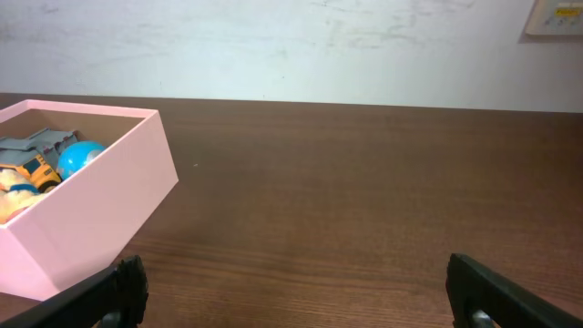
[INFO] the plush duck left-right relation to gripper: left
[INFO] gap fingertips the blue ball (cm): 34
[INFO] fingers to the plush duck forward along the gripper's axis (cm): 18
